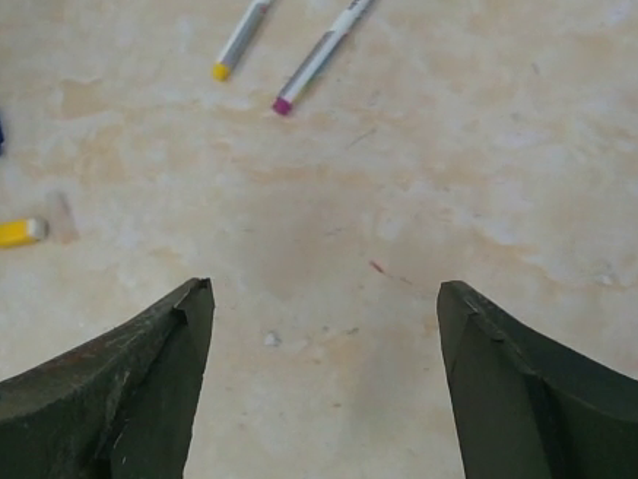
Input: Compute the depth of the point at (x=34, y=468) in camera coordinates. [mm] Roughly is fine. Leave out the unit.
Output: 64
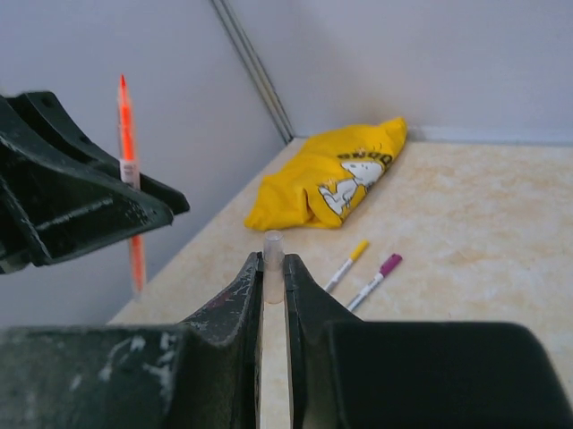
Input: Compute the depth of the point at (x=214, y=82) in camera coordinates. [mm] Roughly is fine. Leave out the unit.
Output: 859
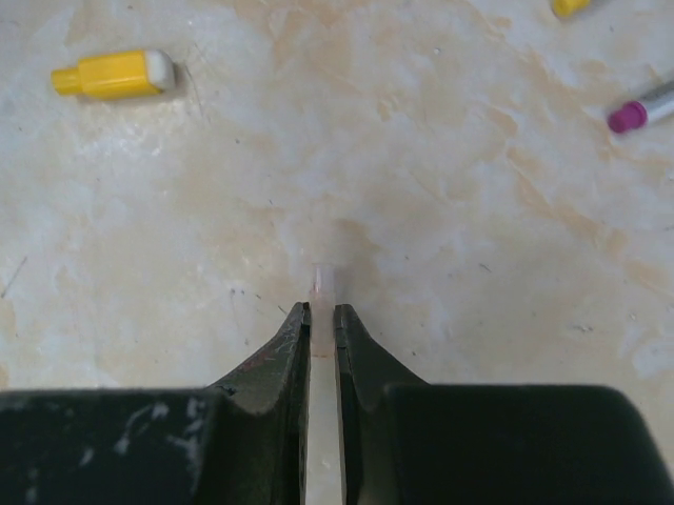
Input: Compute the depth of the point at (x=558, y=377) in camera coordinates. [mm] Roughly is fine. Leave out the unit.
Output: 165
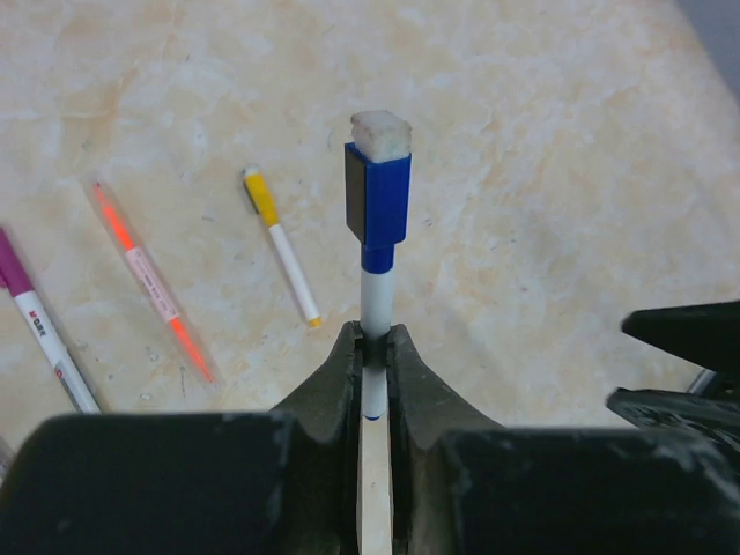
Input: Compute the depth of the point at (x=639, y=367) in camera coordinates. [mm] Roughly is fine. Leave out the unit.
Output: 397
